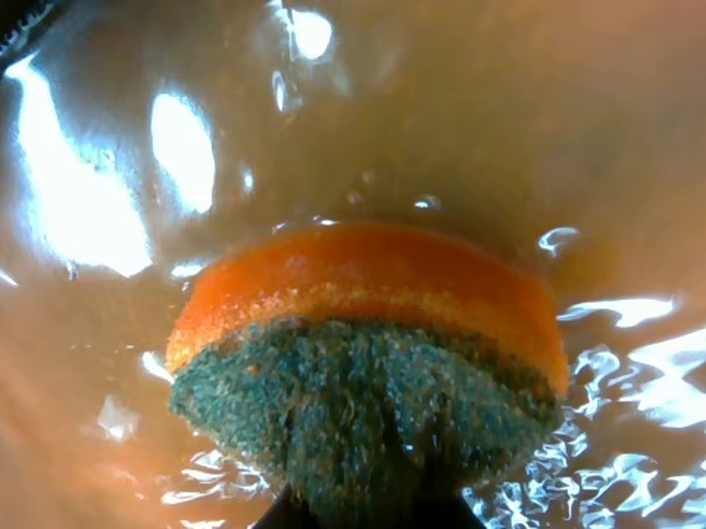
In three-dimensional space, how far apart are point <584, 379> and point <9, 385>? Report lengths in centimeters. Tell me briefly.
Taking depth into account, point <584, 379> and point <9, 385> are 10.7 cm apart.
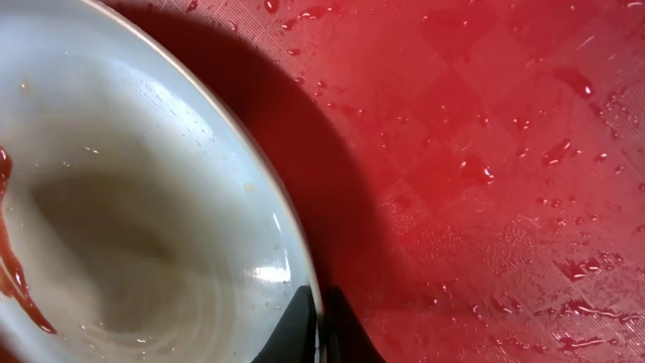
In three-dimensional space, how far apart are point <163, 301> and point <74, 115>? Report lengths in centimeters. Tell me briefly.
Taking depth into account, point <163, 301> and point <74, 115> are 6.7 cm apart.
